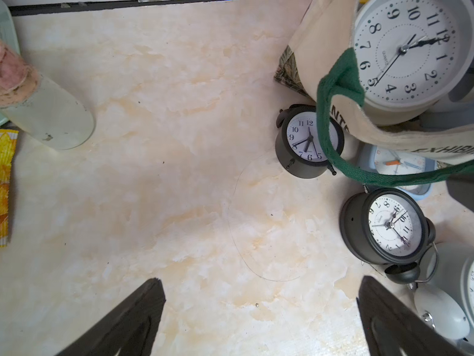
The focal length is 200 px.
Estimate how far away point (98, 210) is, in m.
0.244
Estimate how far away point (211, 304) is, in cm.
22.8
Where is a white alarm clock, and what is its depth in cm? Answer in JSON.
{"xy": [416, 38], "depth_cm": 18.6}
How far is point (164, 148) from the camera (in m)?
0.278
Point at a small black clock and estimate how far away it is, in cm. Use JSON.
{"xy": [387, 232], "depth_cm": 23.8}
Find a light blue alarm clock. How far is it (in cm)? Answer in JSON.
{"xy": [383, 161], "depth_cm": 28.0}
